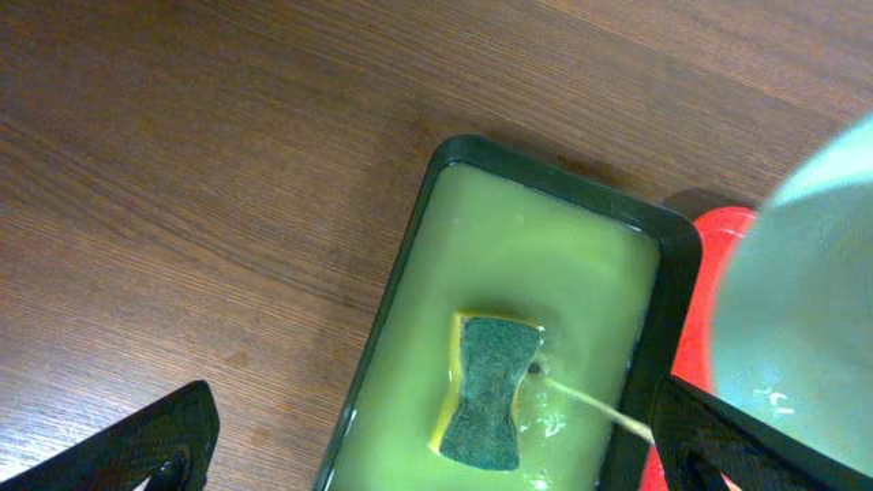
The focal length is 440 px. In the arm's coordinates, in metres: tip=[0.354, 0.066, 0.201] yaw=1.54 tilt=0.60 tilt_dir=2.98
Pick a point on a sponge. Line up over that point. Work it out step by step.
Sponge: pixel (495, 343)
Spot straight below the gripper: (408, 339)
Offset right in the picture ≈ 0.054 m
Offset up in the picture ≈ -0.001 m
Picture right, in the arm's axes = (cos(yaw), sin(yaw)) = (cos(1.54), sin(1.54)) = (0.031, 1.000)
Picture up, in the arm's axes = (-sin(yaw), cos(yaw)) = (-1.000, 0.031)
Move = offset right * picture right + offset up * picture up = 0.054 * (0.031, 1.000) + (-0.001) * (-1.000, 0.031) = (0.003, 0.054) m
Goal = tip + move = (0.354, 0.066) + (0.003, 0.054) = (0.357, 0.120) m
Length of the move = sqrt(0.003^2 + 0.054^2) = 0.054 m
Lined up to begin with (within 0.02 m)? 0.054 >= 0.02, so no
